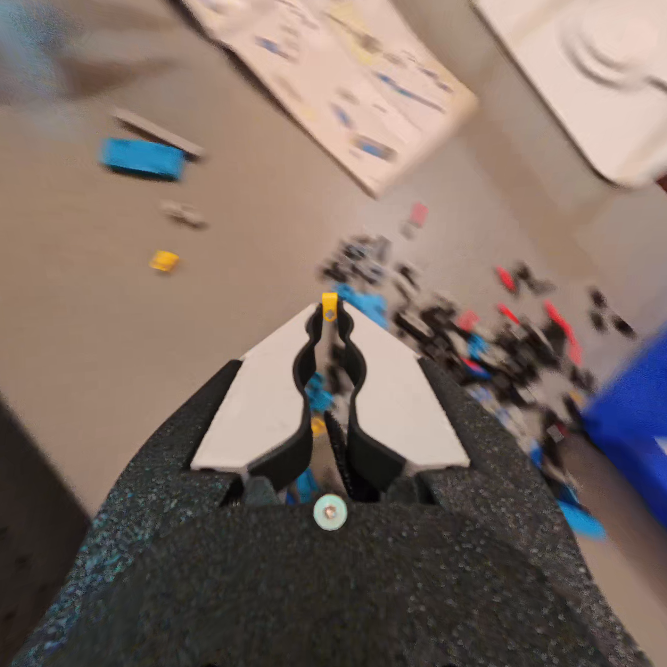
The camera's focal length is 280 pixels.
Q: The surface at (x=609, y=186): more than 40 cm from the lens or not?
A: No
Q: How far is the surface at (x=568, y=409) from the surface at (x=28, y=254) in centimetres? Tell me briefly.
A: About 42.5 cm, straight-line.
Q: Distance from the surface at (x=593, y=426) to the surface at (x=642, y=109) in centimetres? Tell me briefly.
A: approx 27.3 cm
